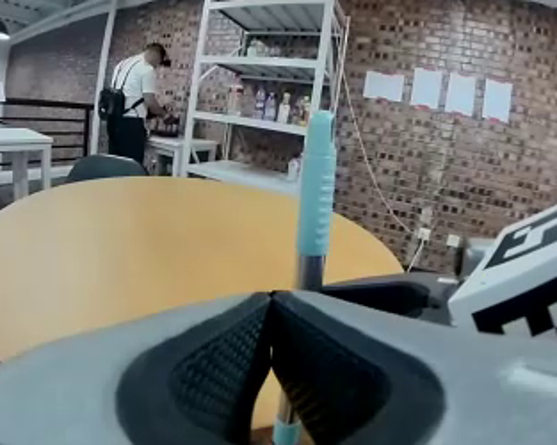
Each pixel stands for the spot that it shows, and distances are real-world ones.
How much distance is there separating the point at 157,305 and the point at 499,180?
2.418 meters

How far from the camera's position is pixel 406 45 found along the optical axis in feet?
5.677

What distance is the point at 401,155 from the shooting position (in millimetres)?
2016

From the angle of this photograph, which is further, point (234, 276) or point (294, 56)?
point (294, 56)

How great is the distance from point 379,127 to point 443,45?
0.860 meters

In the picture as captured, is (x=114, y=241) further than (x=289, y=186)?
No

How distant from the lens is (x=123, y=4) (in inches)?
101.77

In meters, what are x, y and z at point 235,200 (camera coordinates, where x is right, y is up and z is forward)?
(-0.150, 0.076, 0.937)

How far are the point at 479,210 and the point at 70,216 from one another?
2.514 meters

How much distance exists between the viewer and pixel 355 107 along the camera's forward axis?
203.4 centimetres

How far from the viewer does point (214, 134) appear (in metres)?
2.581

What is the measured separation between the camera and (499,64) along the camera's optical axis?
4.964 feet

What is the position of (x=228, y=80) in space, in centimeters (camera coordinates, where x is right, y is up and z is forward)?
(-49.9, 139.0, 237.8)

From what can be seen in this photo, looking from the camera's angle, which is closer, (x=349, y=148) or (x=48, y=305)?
(x=48, y=305)

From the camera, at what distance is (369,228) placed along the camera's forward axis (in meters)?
2.289

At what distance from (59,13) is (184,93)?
3.350 meters

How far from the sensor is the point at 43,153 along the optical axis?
1.350 meters
